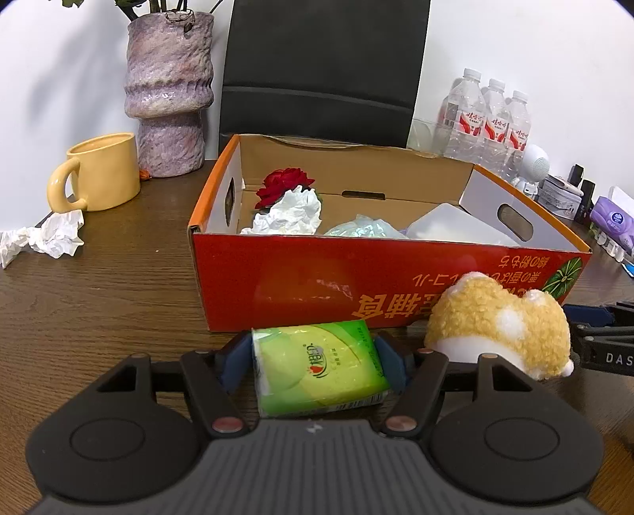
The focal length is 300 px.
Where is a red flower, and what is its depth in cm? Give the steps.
Position in the image: (278, 181)
Edge pixels: (257, 195), (305, 172)
Apparent span = √((305 − 257)² + (195 − 172)²) = 53 px
Real span ≈ 5.1 cm
Distance = focal length × real span / apparent span = 300 × 5.1 / 53 = 28.9 cm
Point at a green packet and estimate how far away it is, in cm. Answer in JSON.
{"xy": [320, 367], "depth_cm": 12.9}
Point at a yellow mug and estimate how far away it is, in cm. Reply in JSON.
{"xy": [102, 167], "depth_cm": 25.4}
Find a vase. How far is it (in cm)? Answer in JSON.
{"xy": [170, 70], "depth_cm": 27.4}
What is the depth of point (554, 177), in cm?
50.4
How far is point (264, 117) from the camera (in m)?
0.341
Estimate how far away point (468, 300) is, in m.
0.139
